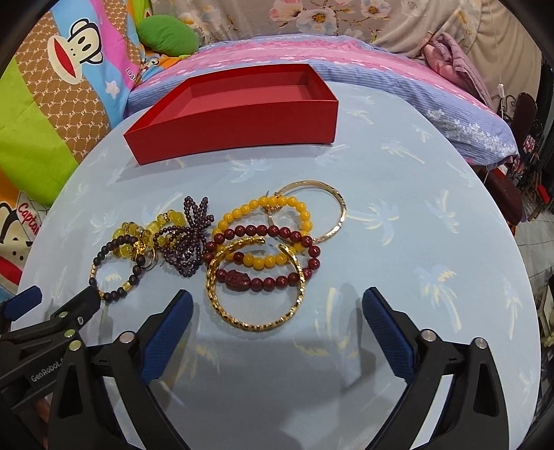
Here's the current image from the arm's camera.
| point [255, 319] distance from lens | 119 millimetres |
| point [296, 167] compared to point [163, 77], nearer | point [296, 167] |
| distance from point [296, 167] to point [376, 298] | 138 millimetres |
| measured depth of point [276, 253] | 144 millimetres |
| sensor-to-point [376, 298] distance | 97 millimetres |
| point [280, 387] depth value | 95 millimetres |
